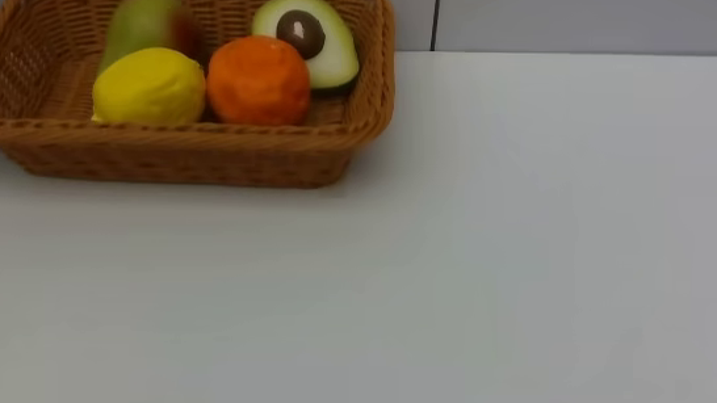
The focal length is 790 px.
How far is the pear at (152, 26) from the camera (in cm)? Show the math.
Actual size ~ 6.4 cm
Opposite edges: (107, 34), (194, 20)
Size in pixels = sqrt((194 - 107)**2 + (34 - 20)**2) = 88 px
Distance from the camera = focal length * actual size / size in pixels = 790 * 6.4 / 88 = 57.5 cm
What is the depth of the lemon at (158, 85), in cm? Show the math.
Actual size ~ 7.6 cm
Opposite edges: (93, 85), (205, 85)
Size in pixels = 205 - 93 = 112 px
Distance from the camera = focal length * actual size / size in pixels = 790 * 7.6 / 112 = 53.6 cm
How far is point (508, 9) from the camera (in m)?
0.632
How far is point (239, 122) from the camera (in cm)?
55.0
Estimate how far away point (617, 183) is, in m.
0.555
